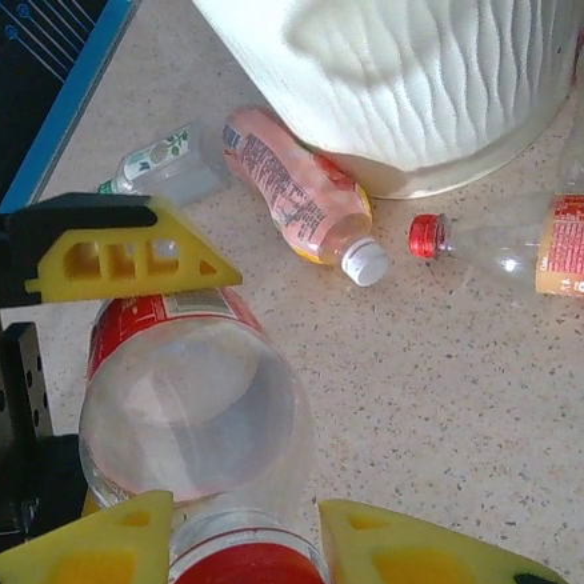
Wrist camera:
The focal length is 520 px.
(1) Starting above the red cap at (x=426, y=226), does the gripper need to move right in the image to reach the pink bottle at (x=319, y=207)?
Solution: No.
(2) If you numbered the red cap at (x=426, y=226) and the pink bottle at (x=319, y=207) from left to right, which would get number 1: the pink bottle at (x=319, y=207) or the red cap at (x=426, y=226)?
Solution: The pink bottle.
